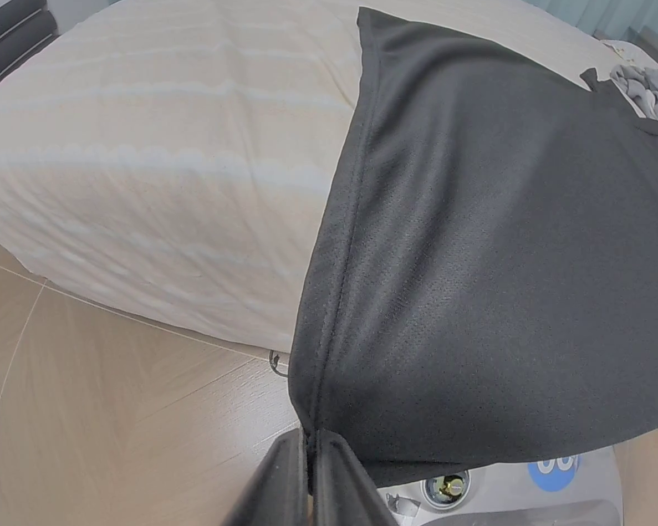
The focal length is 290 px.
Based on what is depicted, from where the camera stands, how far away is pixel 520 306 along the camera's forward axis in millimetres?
144

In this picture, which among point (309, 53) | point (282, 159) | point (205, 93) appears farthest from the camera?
point (309, 53)

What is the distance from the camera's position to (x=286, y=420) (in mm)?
468

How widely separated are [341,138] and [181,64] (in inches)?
7.15

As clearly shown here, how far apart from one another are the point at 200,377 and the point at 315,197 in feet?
1.52

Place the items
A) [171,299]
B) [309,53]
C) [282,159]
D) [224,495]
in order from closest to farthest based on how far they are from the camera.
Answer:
[282,159] → [309,53] → [171,299] → [224,495]

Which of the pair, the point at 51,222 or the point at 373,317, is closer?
the point at 373,317

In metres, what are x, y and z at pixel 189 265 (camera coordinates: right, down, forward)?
(-0.122, 0.000, 0.236)

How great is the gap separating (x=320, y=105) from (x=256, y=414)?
0.49 meters

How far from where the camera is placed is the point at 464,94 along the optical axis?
0.22 metres

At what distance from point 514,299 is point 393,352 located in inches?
3.13

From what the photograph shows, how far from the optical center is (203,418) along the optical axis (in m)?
0.45

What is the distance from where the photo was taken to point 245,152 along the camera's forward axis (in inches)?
6.95

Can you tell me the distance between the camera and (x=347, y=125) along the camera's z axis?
0.631ft

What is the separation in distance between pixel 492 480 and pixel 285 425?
0.35m

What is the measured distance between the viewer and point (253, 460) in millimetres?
431

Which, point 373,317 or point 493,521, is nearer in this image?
point 373,317

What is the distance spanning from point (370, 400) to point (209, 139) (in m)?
0.19

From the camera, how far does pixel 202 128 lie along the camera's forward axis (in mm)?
183

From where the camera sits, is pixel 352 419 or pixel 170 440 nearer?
pixel 352 419

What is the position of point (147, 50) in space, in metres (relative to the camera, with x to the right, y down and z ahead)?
(-0.192, -0.238, 0.240)

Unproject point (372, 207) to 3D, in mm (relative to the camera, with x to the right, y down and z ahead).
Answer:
(23, -30, 153)

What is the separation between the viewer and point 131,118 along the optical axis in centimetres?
18.5
